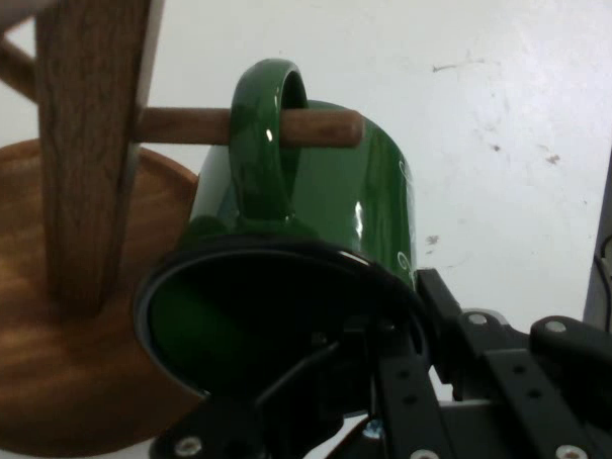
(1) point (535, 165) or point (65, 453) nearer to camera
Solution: Point (65, 453)
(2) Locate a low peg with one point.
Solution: (322, 125)
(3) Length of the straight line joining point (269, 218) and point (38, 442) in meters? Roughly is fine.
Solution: 0.16 m
